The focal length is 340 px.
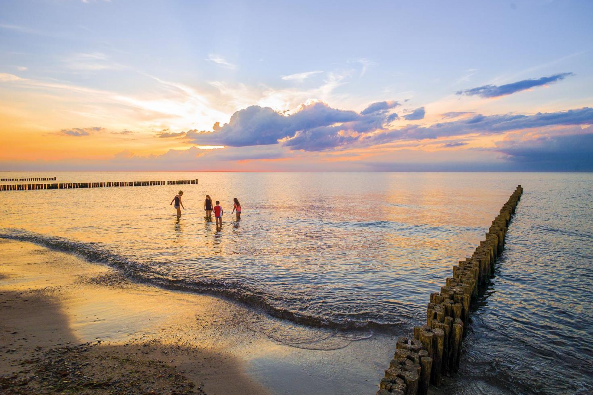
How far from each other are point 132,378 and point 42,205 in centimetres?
4816

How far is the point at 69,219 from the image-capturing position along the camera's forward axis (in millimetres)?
31402

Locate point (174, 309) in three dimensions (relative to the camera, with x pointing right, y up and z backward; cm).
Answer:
(-399, -367, -1097)

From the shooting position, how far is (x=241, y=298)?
1225 cm

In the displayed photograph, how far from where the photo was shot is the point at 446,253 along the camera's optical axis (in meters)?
20.7

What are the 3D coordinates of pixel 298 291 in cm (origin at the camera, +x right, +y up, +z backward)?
(9, -368, -1306)

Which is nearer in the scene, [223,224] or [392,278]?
[392,278]

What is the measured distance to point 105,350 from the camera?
7.89 meters

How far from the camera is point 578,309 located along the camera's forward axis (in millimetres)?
12179

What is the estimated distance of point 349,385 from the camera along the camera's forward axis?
23.5ft

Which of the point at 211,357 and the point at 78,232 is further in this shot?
the point at 78,232

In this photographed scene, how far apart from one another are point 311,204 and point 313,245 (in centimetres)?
3268

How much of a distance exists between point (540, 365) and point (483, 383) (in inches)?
81.6

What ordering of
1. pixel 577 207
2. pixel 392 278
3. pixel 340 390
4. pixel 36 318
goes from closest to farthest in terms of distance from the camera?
pixel 340 390 < pixel 36 318 < pixel 392 278 < pixel 577 207

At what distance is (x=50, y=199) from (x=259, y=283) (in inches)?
2148

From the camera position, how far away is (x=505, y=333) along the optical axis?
10.1 meters

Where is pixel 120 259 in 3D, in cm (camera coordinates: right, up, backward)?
(-904, -318, -1724)

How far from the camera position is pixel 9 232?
25.0 metres

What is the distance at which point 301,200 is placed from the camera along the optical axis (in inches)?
2442

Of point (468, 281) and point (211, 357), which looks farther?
point (468, 281)

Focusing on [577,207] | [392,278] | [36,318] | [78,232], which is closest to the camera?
[36,318]

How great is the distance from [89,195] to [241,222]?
45.7 metres

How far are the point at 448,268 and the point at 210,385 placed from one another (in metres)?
14.0
